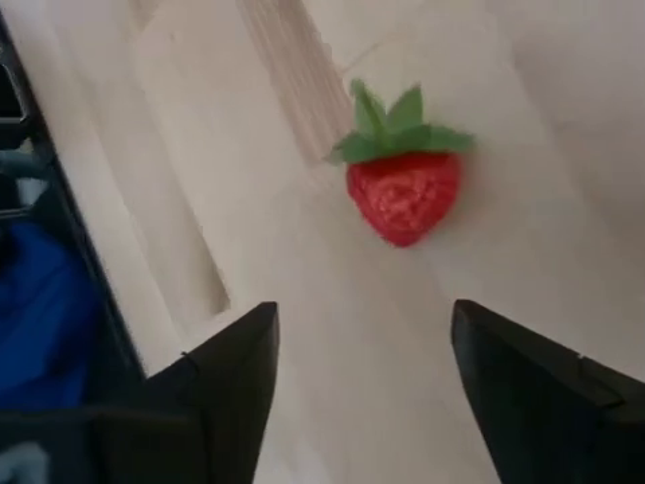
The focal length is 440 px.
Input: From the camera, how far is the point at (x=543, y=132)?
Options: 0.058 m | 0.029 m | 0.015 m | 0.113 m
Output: 0.113 m
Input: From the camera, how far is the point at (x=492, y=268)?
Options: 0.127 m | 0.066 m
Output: 0.127 m
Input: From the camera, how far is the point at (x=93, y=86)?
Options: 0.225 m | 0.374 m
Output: 0.225 m
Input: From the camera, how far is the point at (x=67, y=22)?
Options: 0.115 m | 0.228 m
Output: 0.228 m
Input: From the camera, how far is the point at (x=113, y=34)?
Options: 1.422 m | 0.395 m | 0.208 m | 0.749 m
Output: 0.208 m
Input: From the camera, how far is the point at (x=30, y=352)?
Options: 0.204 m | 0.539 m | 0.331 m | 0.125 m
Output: 0.539 m
